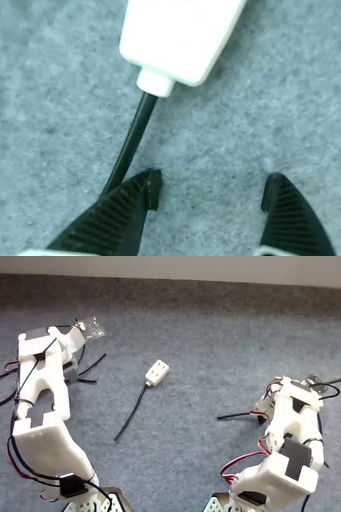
Between pixel 213,189 and pixel 110,206, the lens is nearest to pixel 110,206.
The corded white block near 181,32 has a depth from the camera of 9.5 cm.
Pixel 57,198 sits 15.9 cm from the camera.
The actual distance between the corded white block near 181,32 and pixel 213,189 is close to 9.1 cm.
Seen from the camera, pixel 238,196 lies at a depth of 15.0 cm.
The z-distance from the camera to pixel 257,238 is 15.9 cm.
